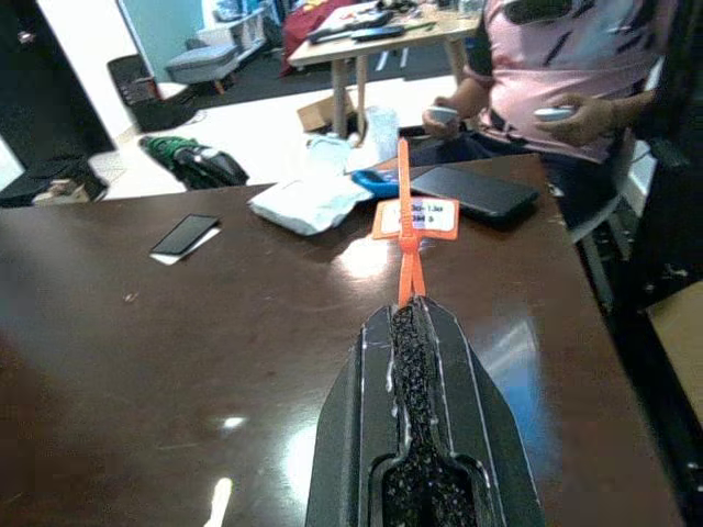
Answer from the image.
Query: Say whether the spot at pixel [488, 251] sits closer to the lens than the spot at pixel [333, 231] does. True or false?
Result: true
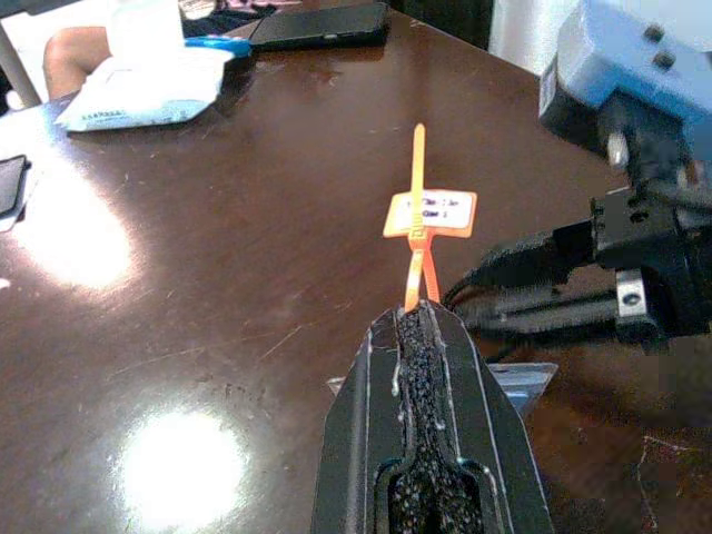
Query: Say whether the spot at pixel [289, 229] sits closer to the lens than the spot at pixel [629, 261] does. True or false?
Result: false
